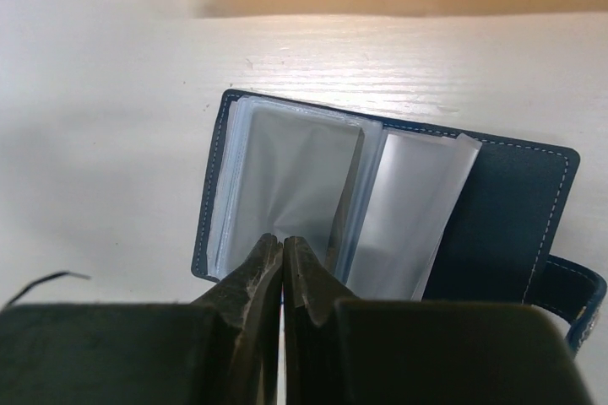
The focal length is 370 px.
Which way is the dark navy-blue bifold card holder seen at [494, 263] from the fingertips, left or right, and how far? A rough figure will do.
right 9 centimetres
